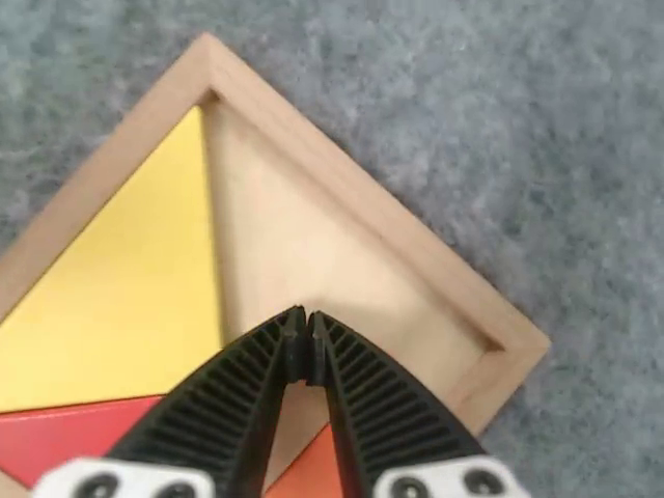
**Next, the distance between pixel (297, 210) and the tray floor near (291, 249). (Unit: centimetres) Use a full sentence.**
The Euclidean distance from pixel (297, 210) to the tray floor near (291, 249) measures 1.1 centimetres.

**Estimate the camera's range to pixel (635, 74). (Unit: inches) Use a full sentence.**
Pixel (635, 74) lies at roughly 5.4 inches from the camera.

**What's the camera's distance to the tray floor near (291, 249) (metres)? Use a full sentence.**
The tray floor near (291, 249) appears at a camera distance of 0.127 metres.

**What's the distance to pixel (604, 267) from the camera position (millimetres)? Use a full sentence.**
The z-distance from the camera to pixel (604, 267) is 140 millimetres.

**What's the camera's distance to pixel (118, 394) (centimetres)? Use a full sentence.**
Pixel (118, 394) is at a depth of 11.8 centimetres.

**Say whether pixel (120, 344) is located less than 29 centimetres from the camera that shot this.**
Yes.

